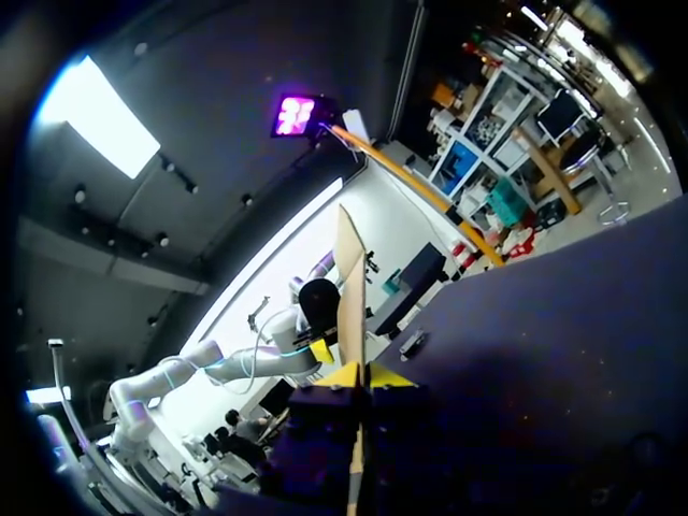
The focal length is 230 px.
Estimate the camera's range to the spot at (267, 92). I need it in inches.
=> In this image, the depth of the spot at (267, 92) is roughly 65.2 in.
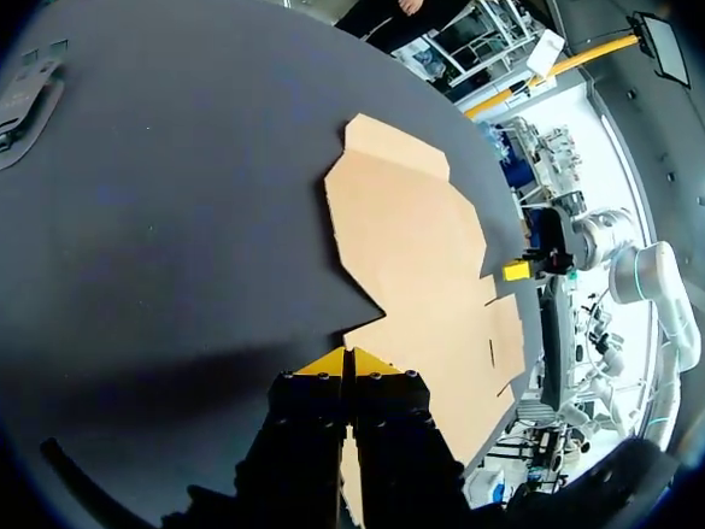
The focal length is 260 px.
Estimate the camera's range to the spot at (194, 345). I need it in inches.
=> In this image, the depth of the spot at (194, 345) is roughly 4.0 in.
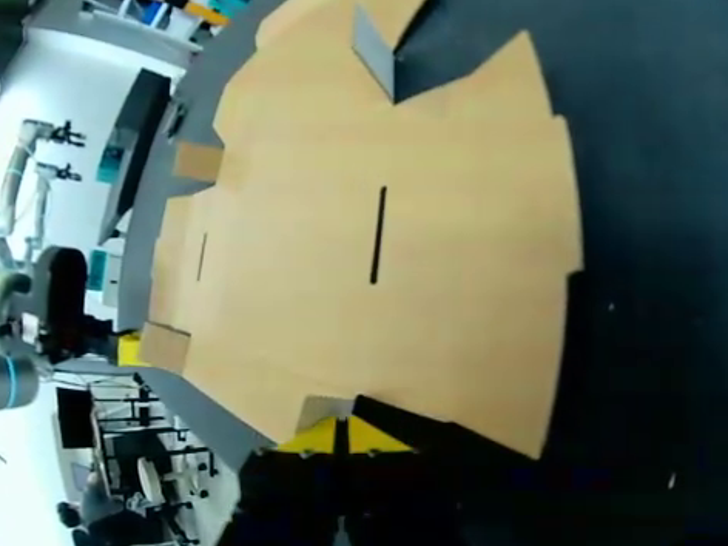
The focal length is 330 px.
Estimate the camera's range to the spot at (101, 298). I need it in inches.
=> In this image, the depth of the spot at (101, 298) is roughly 81.2 in.
